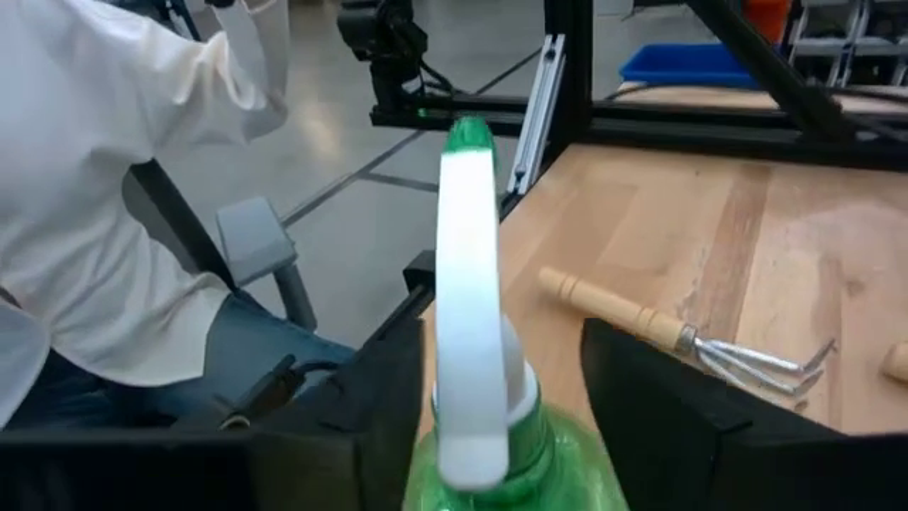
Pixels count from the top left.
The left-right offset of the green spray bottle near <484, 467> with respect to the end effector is 5mm to the left.
